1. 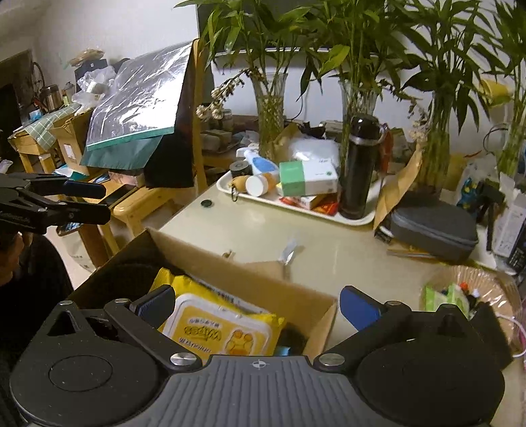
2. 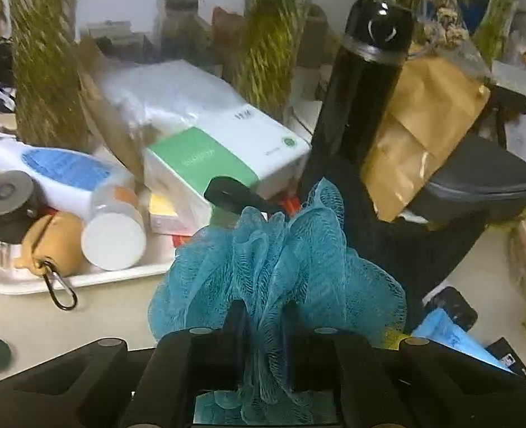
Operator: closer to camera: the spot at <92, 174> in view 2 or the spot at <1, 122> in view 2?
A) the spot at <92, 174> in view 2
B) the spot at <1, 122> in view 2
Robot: A
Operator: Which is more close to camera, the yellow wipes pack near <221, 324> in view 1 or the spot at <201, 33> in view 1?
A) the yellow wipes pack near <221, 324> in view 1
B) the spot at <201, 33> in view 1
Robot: A
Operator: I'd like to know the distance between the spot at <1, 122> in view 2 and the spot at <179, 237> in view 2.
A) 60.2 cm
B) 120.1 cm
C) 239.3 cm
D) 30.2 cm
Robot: D
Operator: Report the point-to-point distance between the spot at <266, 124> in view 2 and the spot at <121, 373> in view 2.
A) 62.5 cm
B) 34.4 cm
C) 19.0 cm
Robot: B
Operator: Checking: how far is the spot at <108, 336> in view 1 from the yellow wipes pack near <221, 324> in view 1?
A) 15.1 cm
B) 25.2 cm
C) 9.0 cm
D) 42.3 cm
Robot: A
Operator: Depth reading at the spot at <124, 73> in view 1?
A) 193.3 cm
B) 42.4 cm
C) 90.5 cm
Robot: C
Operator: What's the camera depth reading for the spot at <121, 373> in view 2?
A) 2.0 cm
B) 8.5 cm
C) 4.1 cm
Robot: B
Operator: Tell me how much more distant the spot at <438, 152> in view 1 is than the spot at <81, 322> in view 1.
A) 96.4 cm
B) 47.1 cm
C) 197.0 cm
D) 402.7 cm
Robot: B
